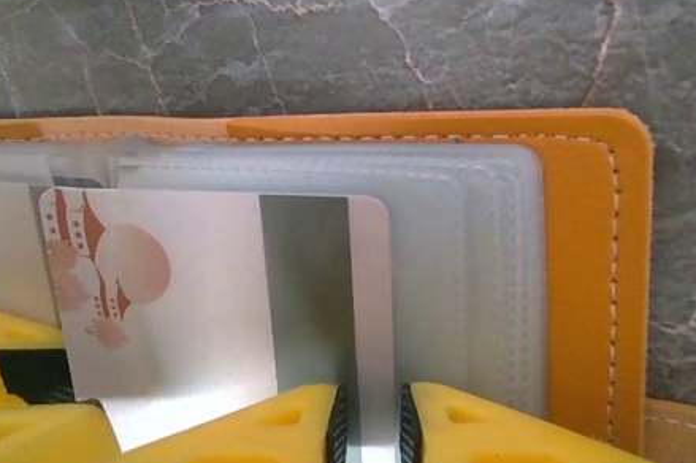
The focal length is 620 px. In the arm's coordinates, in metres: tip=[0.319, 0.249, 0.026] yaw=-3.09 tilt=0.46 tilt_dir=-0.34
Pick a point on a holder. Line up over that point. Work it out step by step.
Holder: pixel (581, 262)
Spot straight below the gripper: (375, 410)
Gap right in the picture ≈ 0.026 m
Gap up in the picture ≈ 0.028 m
Picture right, in the arm's axes = (cos(yaw), sin(yaw)) = (cos(-3.09), sin(-3.09)) = (-0.999, -0.052)
Picture up, in the arm's axes = (-sin(yaw), cos(yaw)) = (0.052, -0.999)
Move = gap right × picture right + gap up × picture up = 0.026 × (-0.999, -0.052) + 0.028 × (0.052, -0.999) = (-0.025, -0.029) m
Target = tip + move = (0.319, 0.249) + (-0.025, -0.029) = (0.294, 0.220) m
Distance to move = √((-0.025)² + (-0.029)²) = 0.038 m
Already lined up (within 0.02 m)? 0.038 ≥ 0.02, so no
